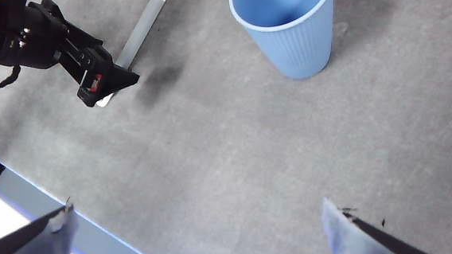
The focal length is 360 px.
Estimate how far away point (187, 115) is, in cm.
41.2
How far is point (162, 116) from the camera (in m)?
0.426
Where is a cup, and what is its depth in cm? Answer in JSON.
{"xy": [286, 13], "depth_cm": 35.3}
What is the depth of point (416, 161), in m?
0.304
